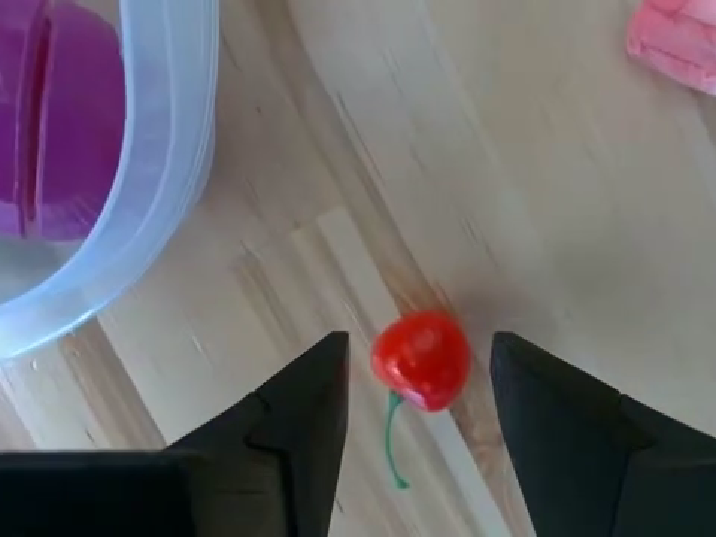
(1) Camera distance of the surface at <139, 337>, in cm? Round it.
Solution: Approximately 15 centimetres.
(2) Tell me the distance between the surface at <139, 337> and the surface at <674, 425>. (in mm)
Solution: approx 143 millimetres
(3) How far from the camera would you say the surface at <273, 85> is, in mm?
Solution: Roughly 136 millimetres.
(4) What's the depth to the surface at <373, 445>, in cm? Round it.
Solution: Around 14 centimetres.
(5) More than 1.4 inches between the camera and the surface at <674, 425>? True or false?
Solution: true
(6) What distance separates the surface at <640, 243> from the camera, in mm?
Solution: It's roughly 124 millimetres from the lens.
